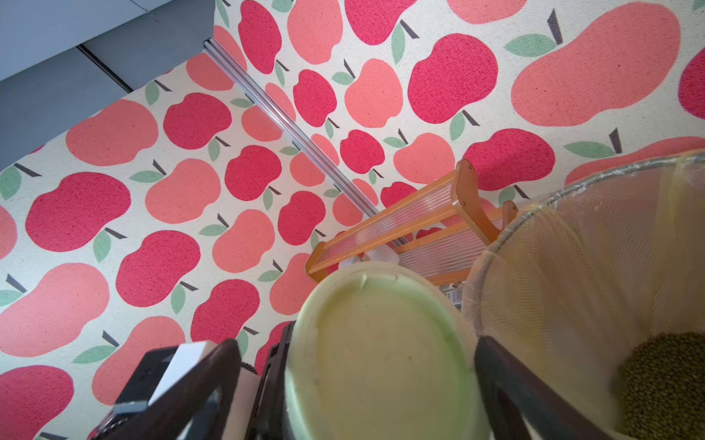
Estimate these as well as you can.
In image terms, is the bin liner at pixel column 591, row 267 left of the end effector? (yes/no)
no
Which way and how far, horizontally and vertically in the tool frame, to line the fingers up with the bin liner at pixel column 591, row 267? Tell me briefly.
The gripper should go 27.5 centimeters right and 9.4 centimeters down.
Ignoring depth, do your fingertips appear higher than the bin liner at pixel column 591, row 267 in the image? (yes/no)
No.
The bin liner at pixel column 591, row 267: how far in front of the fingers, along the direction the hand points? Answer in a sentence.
The forward offset of the bin liner at pixel column 591, row 267 from the gripper's fingertips along the approach axis is 17.0 centimeters.
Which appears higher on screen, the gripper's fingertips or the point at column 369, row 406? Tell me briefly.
The gripper's fingertips are higher in the picture.
